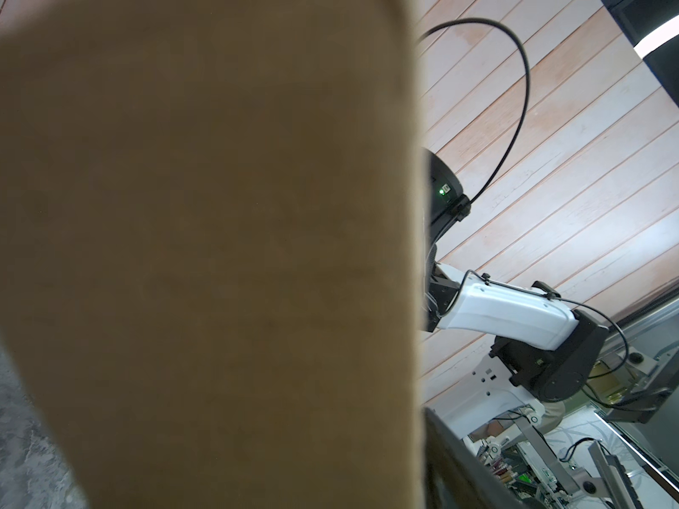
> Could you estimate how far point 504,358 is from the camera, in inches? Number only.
17.2
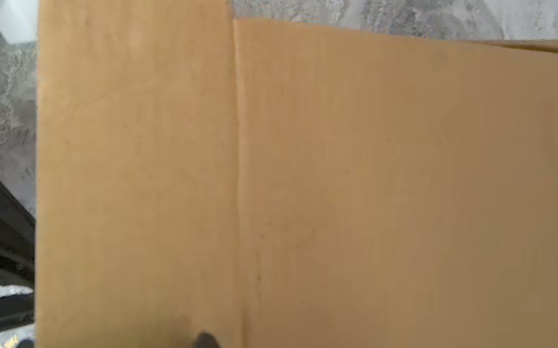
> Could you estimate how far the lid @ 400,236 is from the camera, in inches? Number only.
5.9
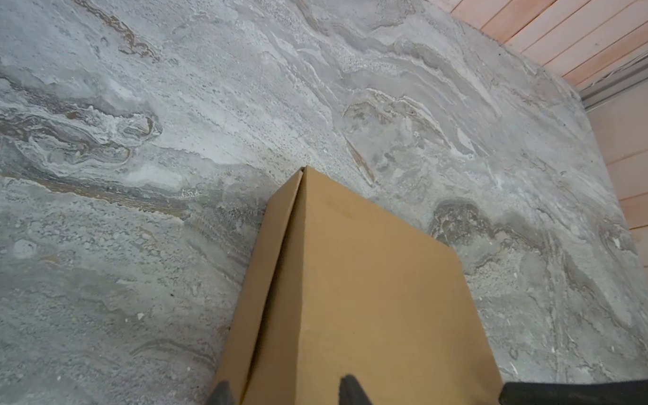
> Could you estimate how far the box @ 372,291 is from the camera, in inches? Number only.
7.1
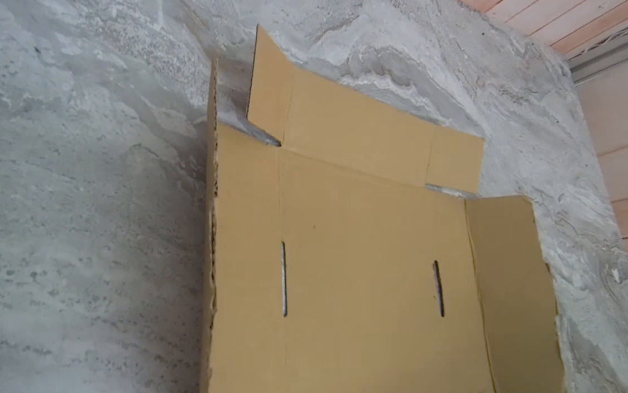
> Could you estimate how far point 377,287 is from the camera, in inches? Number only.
10.2
